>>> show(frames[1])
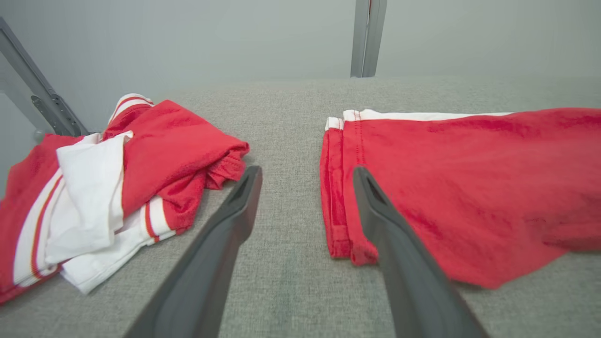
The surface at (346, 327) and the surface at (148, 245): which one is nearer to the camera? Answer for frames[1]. Measured from the camera, the closer of the surface at (346, 327) and the surface at (148, 245) is the surface at (346, 327).
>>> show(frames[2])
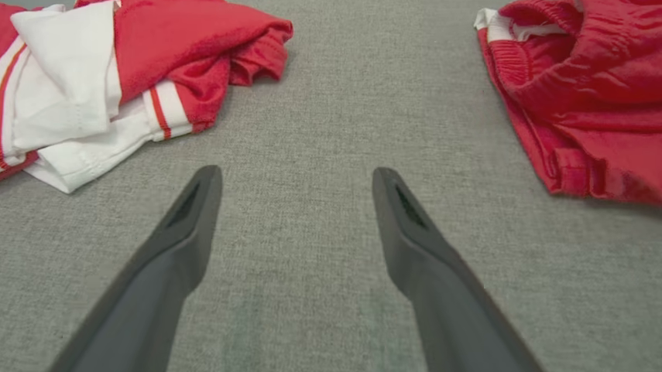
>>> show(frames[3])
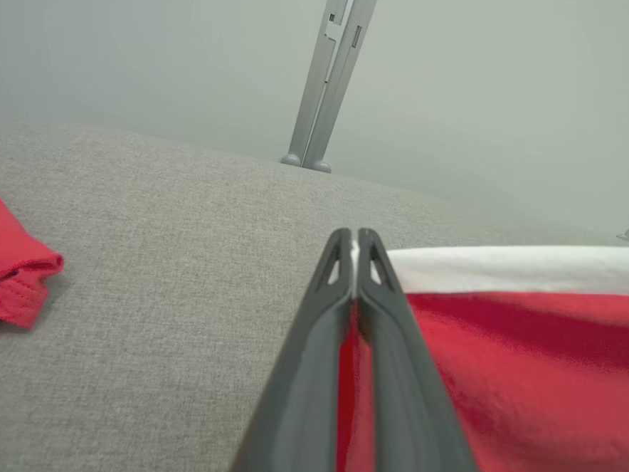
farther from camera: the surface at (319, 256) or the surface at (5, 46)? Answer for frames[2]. Measured from the camera, the farther of the surface at (319, 256) and the surface at (5, 46) is the surface at (5, 46).
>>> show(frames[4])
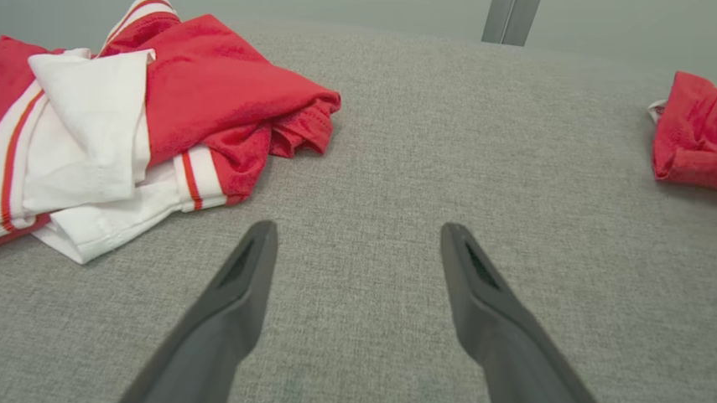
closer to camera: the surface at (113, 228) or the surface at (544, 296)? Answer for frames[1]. Of the surface at (113, 228) and the surface at (544, 296), the one in front from the camera's view is the surface at (544, 296).
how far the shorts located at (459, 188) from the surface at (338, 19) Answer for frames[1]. The segment joining the shorts located at (459, 188) and the surface at (338, 19) has a length of 55.6 centimetres.
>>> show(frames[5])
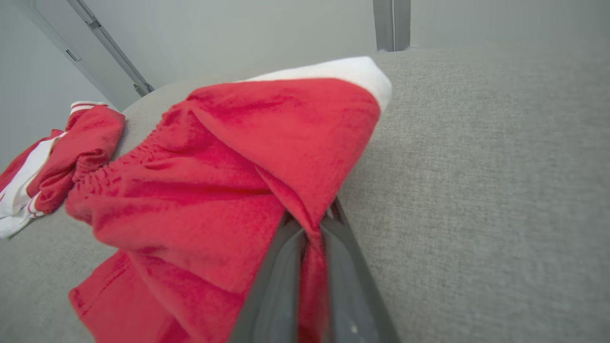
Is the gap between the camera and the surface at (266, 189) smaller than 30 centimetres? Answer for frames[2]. Yes
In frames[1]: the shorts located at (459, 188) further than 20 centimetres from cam No
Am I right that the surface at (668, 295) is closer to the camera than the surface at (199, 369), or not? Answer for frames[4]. No
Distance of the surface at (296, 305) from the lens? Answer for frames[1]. The surface at (296, 305) is at a depth of 13.2 centimetres.
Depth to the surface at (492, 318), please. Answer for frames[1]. The depth of the surface at (492, 318) is 12.0 centimetres.
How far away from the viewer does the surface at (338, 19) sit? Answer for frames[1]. The surface at (338, 19) appears at a camera distance of 56.4 centimetres.
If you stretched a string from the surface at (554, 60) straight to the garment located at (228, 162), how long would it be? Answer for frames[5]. The actual distance between the surface at (554, 60) and the garment located at (228, 162) is close to 24.1 centimetres.
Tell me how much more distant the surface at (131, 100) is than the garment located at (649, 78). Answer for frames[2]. The depth of the surface at (131, 100) exceeds that of the garment located at (649, 78) by 3.3 centimetres.
